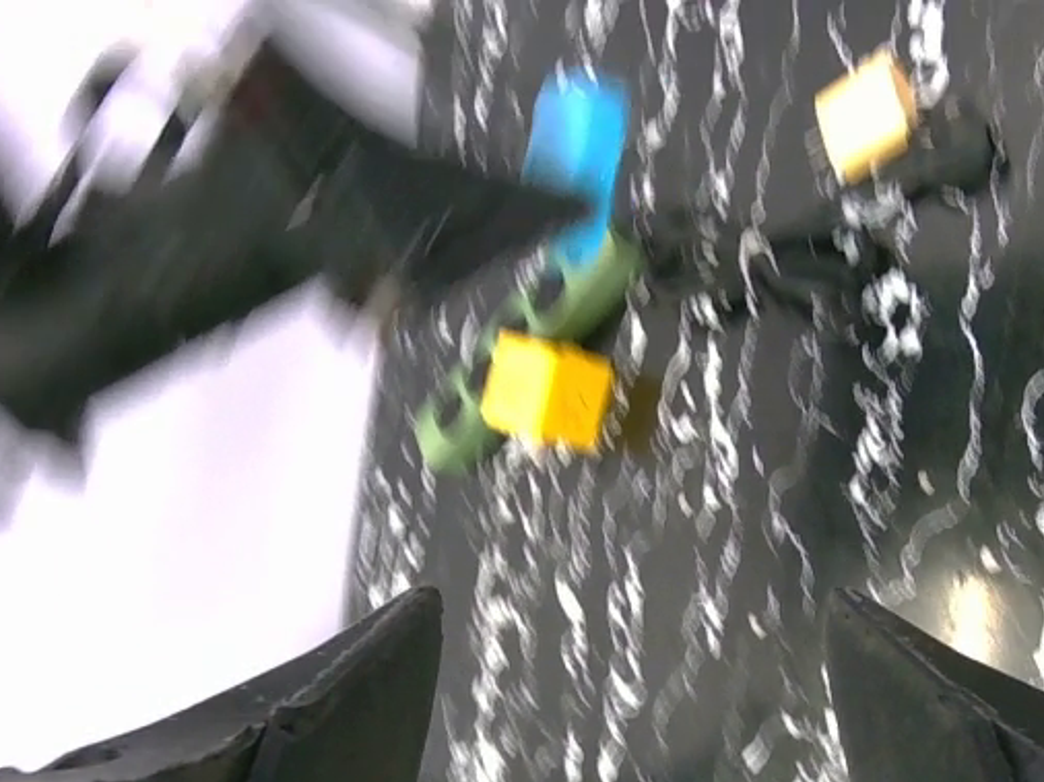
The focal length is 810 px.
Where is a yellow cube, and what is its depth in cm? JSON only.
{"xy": [545, 386], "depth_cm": 51.9}
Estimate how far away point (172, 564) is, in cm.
73.3
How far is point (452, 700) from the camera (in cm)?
65.7
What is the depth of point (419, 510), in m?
0.710
